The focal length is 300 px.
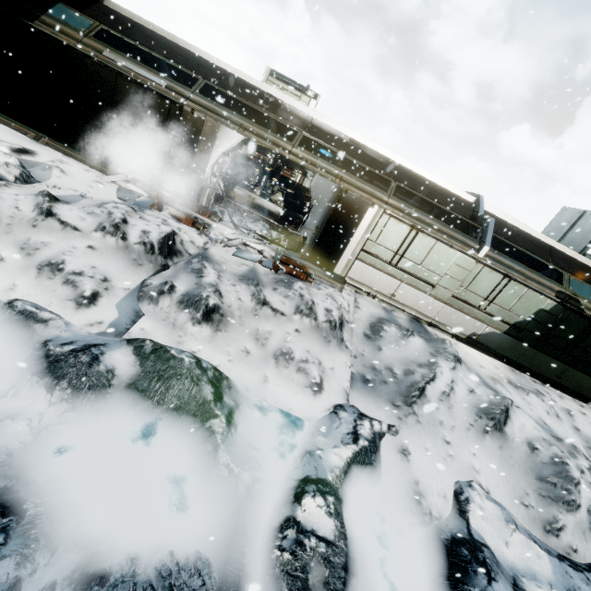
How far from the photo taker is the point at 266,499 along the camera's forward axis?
445 centimetres

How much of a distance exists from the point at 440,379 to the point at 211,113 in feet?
34.2

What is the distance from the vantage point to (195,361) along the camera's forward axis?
5.10 m

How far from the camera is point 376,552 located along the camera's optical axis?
14.9ft

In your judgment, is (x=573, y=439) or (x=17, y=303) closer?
(x=17, y=303)

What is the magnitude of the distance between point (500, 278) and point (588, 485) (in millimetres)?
5897

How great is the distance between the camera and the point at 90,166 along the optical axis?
9383mm

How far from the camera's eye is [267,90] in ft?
37.1

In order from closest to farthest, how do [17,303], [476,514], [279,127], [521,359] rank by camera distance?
[17,303] → [476,514] → [521,359] → [279,127]

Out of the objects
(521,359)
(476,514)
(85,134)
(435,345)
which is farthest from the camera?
(521,359)

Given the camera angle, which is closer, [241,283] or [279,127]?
[241,283]

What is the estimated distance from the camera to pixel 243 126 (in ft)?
31.2

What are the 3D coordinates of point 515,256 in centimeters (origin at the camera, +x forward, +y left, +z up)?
(1617, -1205, 215)

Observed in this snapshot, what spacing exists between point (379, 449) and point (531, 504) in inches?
142

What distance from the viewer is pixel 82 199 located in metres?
7.64

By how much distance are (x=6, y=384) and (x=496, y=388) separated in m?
11.4

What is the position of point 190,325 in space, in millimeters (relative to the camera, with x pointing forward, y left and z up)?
(6219, 2206, -632)

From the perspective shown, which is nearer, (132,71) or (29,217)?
(29,217)

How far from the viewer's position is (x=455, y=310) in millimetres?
10656

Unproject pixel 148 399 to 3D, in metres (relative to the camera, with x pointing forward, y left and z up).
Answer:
(4.70, 2.34, -1.65)

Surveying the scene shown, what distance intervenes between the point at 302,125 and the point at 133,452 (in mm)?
11141

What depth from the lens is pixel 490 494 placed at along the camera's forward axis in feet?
20.3

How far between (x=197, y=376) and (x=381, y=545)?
403 centimetres
